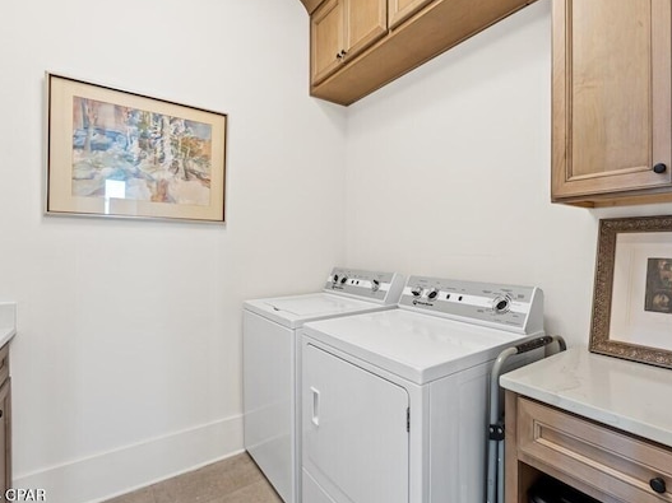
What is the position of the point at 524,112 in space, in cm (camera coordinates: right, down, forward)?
(84, -61, 155)

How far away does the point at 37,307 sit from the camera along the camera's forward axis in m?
1.74

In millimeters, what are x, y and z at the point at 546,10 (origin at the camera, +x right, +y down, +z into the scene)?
(879, -1005, 1455)

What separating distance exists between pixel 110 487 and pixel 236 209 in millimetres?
1532

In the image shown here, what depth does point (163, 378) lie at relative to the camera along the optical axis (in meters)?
2.02

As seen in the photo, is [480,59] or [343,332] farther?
[480,59]

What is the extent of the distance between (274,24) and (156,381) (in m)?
2.22

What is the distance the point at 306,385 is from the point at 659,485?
115cm

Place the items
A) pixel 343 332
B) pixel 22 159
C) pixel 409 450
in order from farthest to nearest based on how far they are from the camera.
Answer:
pixel 22 159, pixel 343 332, pixel 409 450

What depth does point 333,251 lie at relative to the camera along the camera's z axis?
2.61 m

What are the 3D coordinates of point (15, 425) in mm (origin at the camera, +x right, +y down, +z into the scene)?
(-1395, 765, 1707)

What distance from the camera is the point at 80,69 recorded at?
5.88 feet

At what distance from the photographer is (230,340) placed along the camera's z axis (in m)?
2.20

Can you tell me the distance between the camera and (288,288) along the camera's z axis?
7.89ft

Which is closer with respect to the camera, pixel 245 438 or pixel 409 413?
pixel 409 413

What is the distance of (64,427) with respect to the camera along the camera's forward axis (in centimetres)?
180

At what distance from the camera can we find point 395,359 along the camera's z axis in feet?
3.65

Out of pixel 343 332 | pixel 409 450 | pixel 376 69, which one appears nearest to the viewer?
pixel 409 450

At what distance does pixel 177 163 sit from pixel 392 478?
1.80 m

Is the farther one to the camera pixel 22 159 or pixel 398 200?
pixel 398 200

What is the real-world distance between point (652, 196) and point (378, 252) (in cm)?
149

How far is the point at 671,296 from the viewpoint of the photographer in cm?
111

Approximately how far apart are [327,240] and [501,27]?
1577 mm
